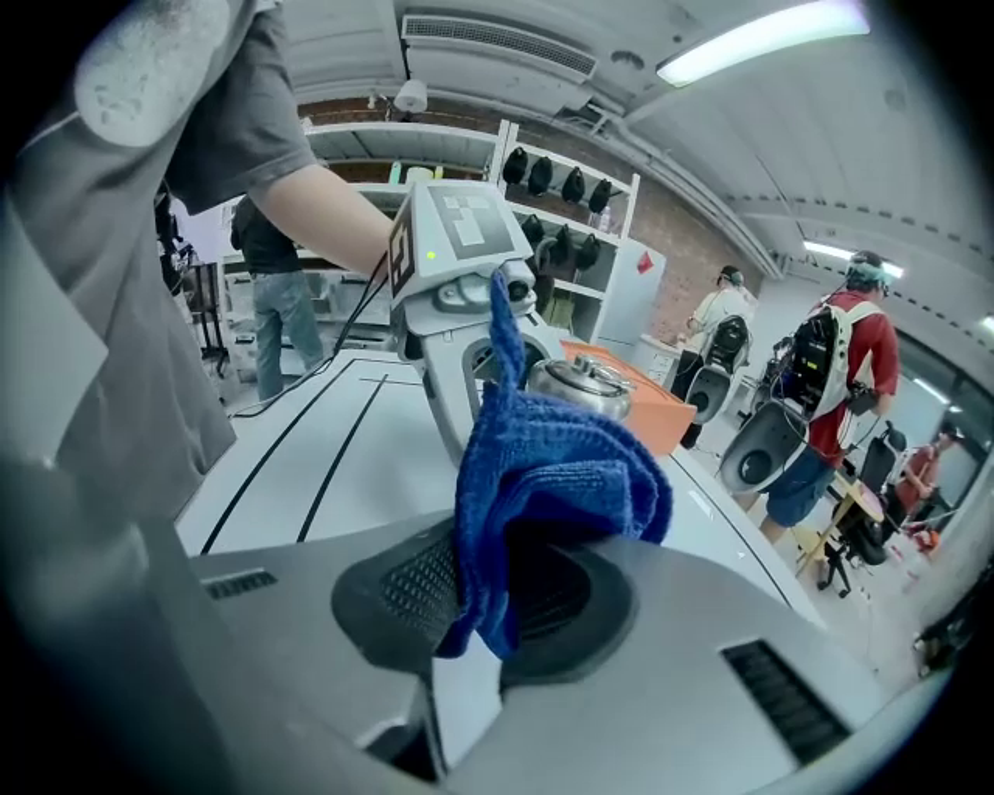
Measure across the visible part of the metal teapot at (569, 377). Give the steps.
Actual span ≈ 5.3 cm
Edge pixels: (535, 365), (630, 399)
Span in pixels = sqrt((630 - 535)^2 + (399 - 365)^2) = 101 px
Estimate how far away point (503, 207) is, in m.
0.135
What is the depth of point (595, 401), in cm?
10.6
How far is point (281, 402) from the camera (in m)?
0.241
